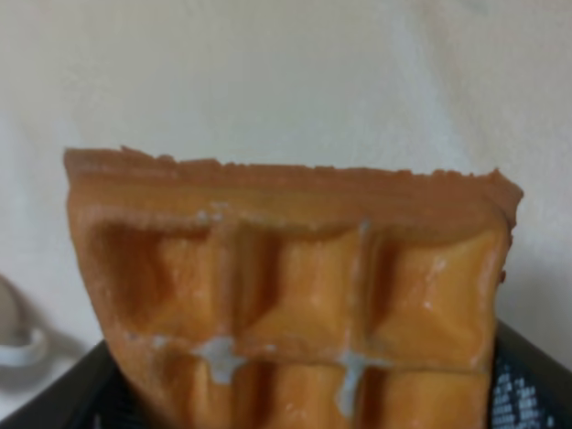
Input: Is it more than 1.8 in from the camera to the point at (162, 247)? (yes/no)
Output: yes
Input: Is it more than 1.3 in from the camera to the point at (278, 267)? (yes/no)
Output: yes
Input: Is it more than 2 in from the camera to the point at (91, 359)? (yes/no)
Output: yes
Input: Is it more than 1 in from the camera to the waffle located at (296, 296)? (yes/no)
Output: yes
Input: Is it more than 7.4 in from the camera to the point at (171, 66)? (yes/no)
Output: yes
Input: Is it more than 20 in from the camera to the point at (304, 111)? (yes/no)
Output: no
